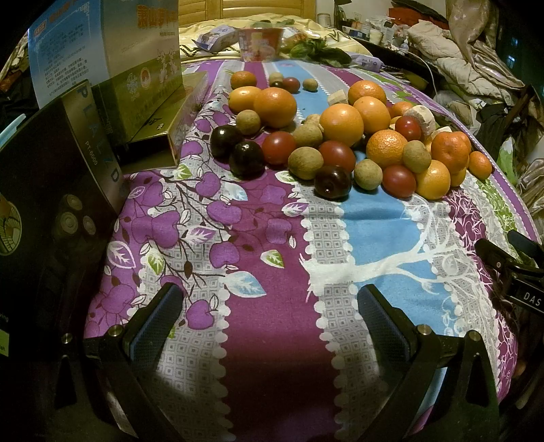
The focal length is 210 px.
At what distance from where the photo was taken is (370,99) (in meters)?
0.149

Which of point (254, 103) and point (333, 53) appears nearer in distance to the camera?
point (254, 103)

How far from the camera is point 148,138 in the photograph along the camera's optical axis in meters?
0.121

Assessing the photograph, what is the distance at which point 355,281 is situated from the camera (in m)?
0.105

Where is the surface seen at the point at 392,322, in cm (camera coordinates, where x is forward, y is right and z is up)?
(6.7, 4.8, -3.8)

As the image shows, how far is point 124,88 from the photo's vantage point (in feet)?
0.306

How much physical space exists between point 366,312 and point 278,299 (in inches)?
1.74

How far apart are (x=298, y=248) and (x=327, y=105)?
0.224 metres

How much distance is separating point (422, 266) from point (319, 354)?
3.48 inches

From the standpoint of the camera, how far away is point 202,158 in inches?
5.70

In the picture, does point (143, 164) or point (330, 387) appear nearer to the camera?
point (330, 387)

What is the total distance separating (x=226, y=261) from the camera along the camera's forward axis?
11.0 cm

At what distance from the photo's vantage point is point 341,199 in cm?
14.0

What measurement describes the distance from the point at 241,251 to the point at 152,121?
0.131 metres

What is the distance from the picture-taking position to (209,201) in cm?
13.2

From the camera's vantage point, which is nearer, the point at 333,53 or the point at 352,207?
the point at 352,207

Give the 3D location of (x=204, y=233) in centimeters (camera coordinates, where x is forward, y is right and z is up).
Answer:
(11.9, -4.0, -0.4)

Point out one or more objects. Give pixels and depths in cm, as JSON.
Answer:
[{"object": "worktop", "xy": [272, 340], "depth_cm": 8.3}, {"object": "dark plum", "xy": [332, 182], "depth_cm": 13.0}, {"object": "brownish longan", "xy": [305, 162], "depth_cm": 13.9}, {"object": "red tomato", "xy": [398, 181], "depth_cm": 13.9}]
